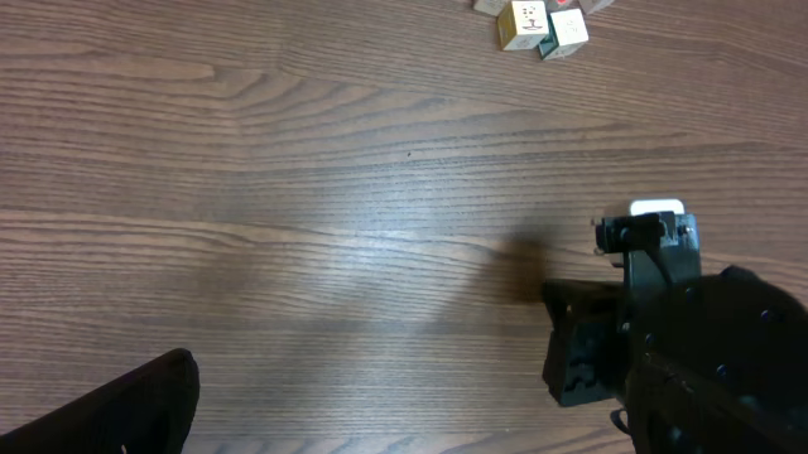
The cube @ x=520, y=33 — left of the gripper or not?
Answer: no
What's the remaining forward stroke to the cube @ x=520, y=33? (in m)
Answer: approx. 0.31m
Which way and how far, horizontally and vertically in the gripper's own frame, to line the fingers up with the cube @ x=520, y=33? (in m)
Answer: right: 0.10m; up: 0.07m
